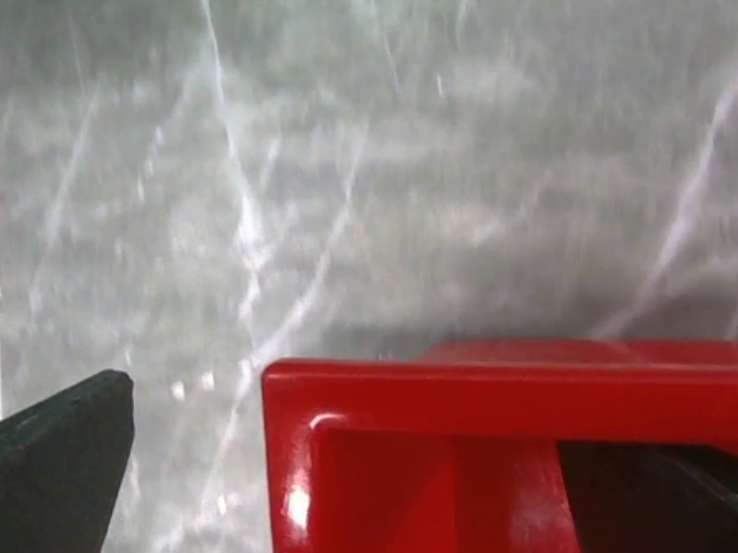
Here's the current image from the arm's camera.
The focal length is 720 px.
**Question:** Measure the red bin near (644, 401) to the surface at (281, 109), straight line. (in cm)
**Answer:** 12.7

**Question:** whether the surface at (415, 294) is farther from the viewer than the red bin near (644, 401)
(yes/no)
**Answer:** Yes

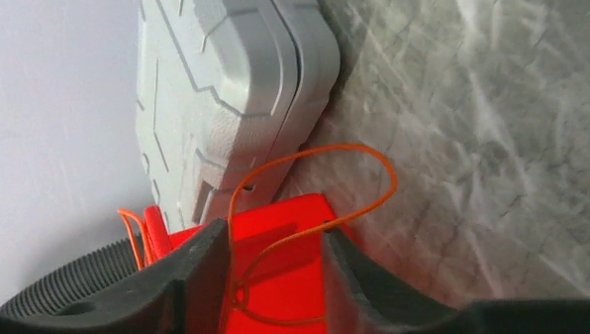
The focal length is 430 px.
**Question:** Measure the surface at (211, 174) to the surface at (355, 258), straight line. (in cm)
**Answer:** 10.0

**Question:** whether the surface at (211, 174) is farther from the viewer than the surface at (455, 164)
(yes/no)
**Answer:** Yes

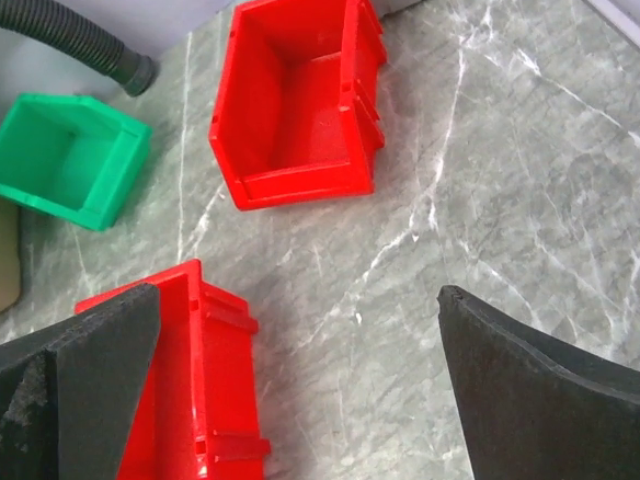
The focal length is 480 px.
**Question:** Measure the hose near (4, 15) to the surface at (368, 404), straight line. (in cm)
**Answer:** 49.5

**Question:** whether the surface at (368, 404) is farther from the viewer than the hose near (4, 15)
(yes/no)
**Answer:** No

